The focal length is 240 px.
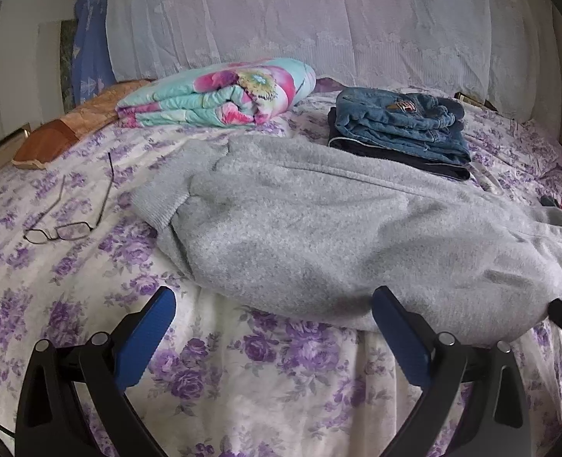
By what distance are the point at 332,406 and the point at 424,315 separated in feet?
0.23

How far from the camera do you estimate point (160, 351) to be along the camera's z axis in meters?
0.12

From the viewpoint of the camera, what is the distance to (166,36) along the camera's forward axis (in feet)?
2.03

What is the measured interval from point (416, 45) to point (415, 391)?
2.677 ft

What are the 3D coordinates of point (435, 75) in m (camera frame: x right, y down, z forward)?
(0.478, -0.460, 0.499)

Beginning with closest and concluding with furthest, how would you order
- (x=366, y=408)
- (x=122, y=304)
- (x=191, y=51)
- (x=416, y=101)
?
(x=366, y=408) → (x=122, y=304) → (x=416, y=101) → (x=191, y=51)

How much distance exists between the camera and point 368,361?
11.7cm

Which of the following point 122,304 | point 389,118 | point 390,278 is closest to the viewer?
point 122,304

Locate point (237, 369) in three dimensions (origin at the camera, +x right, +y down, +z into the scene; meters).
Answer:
(-0.024, 0.080, 0.116)

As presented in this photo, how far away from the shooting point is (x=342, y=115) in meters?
0.32

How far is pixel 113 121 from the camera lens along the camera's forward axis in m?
0.49

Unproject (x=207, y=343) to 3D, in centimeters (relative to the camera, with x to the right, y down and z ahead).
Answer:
(-4.4, 7.1, 12.9)

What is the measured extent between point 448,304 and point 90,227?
31.1cm

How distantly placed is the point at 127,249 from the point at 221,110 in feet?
1.10

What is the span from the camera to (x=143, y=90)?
1.523 ft

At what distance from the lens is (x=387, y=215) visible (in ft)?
0.64

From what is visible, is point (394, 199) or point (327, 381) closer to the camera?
point (327, 381)

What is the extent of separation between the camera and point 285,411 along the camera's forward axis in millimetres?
97

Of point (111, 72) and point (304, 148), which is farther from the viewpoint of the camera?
point (111, 72)

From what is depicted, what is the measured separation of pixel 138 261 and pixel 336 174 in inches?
7.01

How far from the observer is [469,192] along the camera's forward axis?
0.22 meters

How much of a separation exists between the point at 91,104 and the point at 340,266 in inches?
31.41

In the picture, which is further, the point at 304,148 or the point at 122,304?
the point at 304,148
